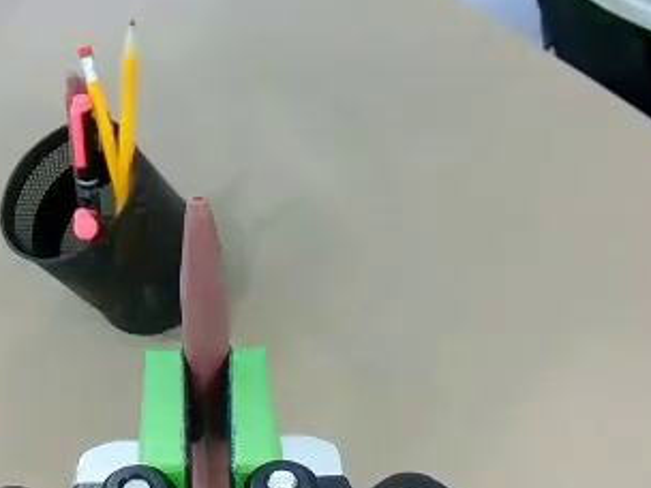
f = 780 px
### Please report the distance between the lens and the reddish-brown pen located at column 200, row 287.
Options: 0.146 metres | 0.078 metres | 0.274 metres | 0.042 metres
0.146 metres

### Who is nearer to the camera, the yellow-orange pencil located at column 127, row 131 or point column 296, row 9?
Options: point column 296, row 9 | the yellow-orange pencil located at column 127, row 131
the yellow-orange pencil located at column 127, row 131

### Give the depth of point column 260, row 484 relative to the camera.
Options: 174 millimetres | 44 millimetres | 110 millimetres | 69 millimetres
110 millimetres

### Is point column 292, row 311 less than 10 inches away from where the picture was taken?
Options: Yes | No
No

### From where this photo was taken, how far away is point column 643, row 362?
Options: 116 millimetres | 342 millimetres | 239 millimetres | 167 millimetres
342 millimetres

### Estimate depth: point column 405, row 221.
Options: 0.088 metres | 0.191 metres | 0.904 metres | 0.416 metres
0.416 metres

